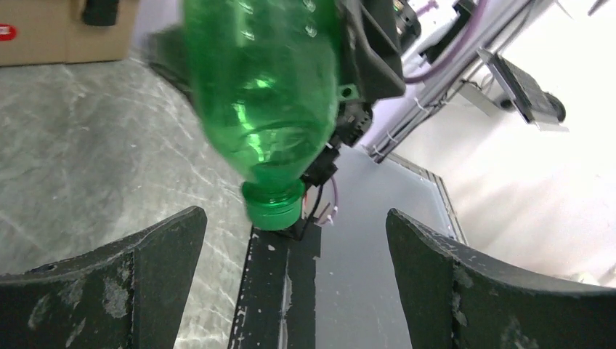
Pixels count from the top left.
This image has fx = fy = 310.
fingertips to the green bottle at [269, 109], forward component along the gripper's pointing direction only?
0.012 metres
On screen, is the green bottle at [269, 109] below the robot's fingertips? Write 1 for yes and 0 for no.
0
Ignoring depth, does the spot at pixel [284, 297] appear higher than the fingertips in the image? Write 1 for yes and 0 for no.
0
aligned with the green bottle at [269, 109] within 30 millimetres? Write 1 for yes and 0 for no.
0
